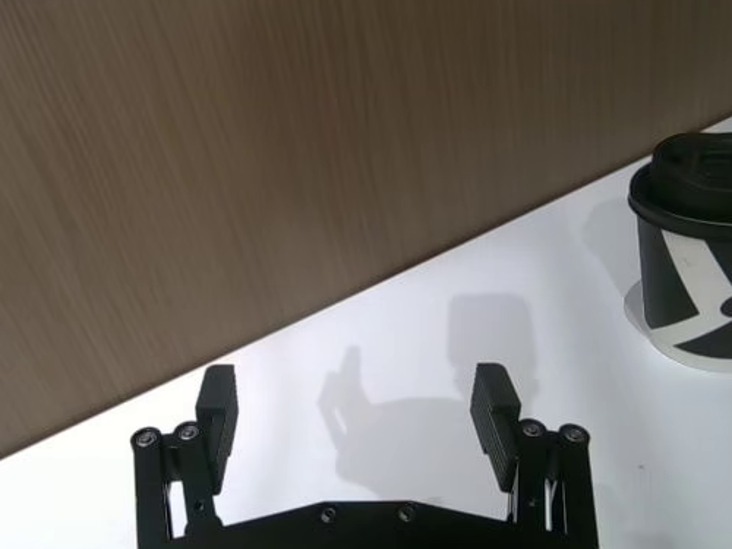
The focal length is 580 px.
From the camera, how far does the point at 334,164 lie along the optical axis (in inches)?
15.43

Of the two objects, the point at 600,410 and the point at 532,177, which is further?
the point at 532,177

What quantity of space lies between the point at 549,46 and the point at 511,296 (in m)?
0.198

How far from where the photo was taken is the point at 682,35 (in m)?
0.514

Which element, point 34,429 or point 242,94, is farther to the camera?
point 34,429

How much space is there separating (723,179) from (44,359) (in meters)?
0.384

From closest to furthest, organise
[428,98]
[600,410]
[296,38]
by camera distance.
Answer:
[600,410]
[296,38]
[428,98]

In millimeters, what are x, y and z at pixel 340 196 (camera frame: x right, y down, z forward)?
(-18, -55, 405)

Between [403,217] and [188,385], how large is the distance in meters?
0.198

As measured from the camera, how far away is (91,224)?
32.9cm

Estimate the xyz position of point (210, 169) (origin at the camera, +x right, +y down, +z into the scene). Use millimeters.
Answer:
(-96, -65, 350)

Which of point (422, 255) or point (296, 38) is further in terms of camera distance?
point (422, 255)

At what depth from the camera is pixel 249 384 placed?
1.217 ft

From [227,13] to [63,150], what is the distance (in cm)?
11.9

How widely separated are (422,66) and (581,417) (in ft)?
0.807

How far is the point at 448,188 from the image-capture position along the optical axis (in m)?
0.451

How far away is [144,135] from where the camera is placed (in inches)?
12.69

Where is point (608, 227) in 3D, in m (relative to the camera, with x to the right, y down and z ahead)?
(0.189, -0.037, 0.458)

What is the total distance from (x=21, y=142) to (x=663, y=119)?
1.746 ft

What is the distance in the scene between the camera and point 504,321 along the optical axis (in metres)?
0.381

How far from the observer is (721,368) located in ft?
1.010

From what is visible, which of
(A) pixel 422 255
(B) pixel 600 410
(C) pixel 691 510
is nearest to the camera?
(C) pixel 691 510

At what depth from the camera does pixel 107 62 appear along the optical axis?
0.297m
